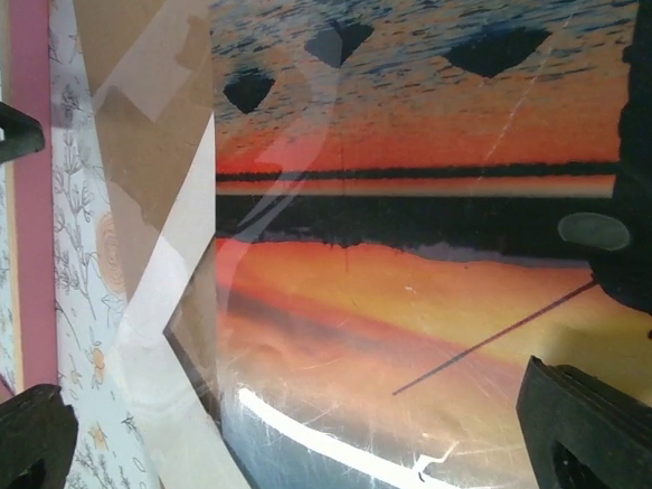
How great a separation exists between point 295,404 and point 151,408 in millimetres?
99

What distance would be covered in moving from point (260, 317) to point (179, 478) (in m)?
0.100

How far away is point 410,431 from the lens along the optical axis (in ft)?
0.399

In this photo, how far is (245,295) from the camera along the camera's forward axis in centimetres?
15.6

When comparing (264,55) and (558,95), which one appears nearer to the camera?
(558,95)

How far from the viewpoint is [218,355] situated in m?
0.171

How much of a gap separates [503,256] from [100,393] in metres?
0.234

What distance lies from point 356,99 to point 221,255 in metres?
0.072

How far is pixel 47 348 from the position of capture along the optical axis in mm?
285

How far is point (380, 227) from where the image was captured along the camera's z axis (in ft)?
0.395

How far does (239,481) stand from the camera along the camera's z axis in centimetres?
17.2

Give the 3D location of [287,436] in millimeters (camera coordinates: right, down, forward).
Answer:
(-12, 61, 152)

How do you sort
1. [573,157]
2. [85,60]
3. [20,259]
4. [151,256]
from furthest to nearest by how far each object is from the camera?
[20,259]
[85,60]
[151,256]
[573,157]

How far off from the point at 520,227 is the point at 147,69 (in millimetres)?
150

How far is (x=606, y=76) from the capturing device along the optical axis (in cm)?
8.7

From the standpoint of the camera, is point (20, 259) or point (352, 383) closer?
point (352, 383)

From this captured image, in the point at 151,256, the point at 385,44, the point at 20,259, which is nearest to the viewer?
the point at 385,44

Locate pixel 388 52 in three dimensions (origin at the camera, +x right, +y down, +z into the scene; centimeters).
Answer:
(1.4, -4.5, 11.3)

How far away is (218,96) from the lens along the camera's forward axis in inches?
6.08

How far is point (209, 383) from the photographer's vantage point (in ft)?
0.579

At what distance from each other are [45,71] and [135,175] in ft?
0.370

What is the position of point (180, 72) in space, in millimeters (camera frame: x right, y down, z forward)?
(-52, -62, 167)
